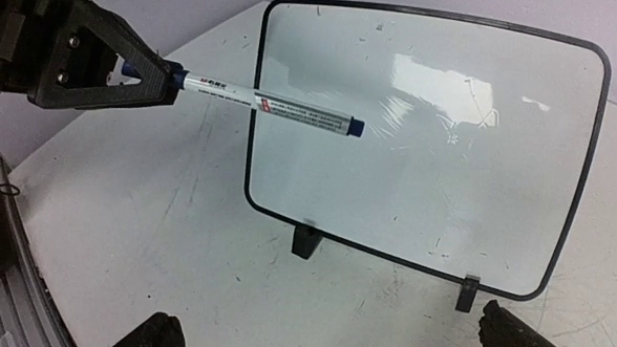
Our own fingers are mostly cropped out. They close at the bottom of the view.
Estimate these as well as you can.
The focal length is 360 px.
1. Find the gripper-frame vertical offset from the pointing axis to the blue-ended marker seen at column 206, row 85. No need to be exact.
up: 40 mm
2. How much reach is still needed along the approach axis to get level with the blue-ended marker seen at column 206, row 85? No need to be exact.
118 mm
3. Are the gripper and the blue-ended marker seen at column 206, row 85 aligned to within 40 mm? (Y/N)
N
